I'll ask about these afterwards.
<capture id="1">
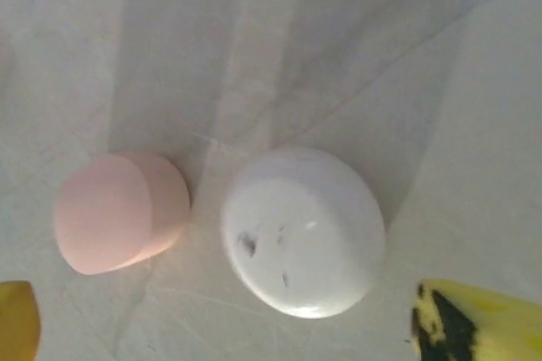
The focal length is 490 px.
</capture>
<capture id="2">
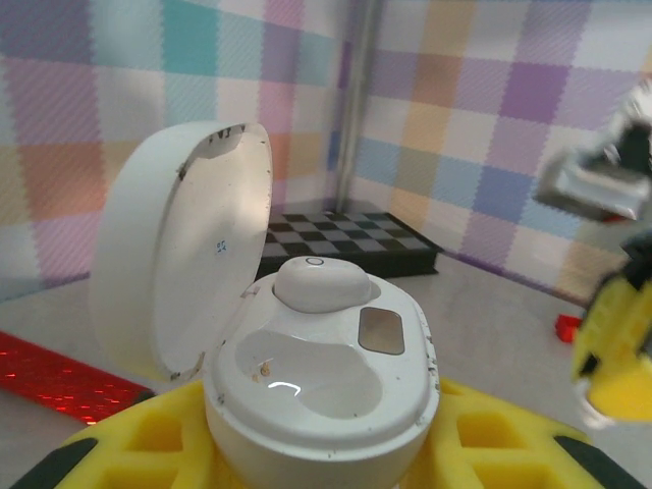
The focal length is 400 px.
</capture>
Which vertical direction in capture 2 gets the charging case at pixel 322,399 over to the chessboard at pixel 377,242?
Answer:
up
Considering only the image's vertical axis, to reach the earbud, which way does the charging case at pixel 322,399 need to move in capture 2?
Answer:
up
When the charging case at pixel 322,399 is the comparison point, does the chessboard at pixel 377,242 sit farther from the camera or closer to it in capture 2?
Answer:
farther
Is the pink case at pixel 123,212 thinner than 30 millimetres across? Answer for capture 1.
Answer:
nope
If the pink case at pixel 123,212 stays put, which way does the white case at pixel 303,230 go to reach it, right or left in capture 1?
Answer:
left
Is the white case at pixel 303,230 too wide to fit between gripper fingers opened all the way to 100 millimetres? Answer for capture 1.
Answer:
nope
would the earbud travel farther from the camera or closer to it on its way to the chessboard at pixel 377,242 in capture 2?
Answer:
farther
